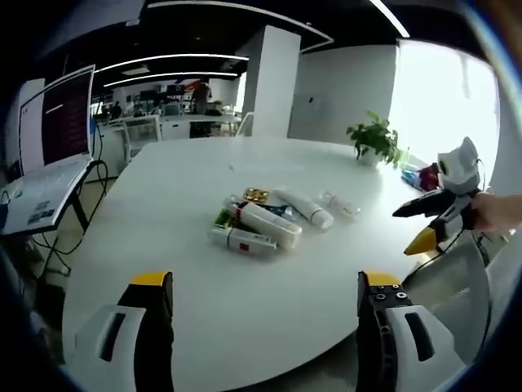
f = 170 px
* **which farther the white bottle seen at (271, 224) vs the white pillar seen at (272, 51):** the white pillar
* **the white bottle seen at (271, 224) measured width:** 4 cm
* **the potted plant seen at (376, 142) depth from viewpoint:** 85 cm
